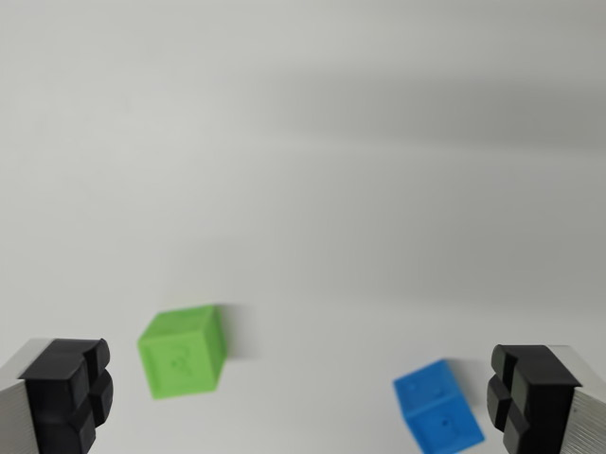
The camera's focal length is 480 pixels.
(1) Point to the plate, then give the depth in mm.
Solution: not in view
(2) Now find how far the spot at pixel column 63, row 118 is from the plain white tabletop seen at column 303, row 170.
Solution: around 198 millimetres
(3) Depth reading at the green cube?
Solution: around 389 millimetres
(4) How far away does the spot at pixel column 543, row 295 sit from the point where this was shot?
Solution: around 425 millimetres
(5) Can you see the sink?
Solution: nope
